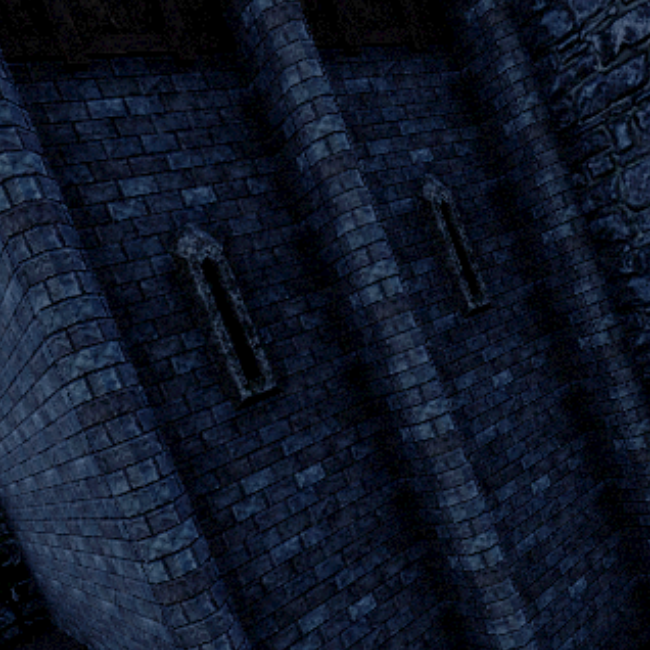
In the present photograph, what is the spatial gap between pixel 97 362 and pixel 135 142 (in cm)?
253

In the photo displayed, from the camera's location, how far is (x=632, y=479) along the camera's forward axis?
866cm

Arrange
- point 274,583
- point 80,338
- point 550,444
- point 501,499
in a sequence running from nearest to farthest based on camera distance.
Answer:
point 80,338 → point 274,583 → point 501,499 → point 550,444

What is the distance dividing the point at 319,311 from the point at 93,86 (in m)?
2.97

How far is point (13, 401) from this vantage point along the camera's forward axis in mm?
7007

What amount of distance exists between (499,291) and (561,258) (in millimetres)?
928

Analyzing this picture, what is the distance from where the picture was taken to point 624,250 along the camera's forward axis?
841cm

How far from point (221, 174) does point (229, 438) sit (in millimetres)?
2684

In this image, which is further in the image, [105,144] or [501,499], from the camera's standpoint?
[501,499]

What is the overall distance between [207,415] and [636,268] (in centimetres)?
574

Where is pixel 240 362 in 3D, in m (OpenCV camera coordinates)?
(-0.81, 0.40, 6.41)

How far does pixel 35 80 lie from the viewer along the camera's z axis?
20.4 ft

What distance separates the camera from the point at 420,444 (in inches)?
264

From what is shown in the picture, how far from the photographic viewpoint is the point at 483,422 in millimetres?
8037

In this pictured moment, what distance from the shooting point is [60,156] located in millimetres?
6138

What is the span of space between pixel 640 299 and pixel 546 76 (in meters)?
3.08

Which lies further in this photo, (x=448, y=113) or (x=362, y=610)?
(x=448, y=113)

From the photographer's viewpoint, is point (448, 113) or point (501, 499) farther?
point (448, 113)

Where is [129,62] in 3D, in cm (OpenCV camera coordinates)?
(-184, -244, 675)

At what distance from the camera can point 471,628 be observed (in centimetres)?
681

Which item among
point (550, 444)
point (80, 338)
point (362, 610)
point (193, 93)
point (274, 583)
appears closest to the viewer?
point (80, 338)

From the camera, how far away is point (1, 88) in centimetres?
517

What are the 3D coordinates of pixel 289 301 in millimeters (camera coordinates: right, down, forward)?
(-356, -203, 6996)
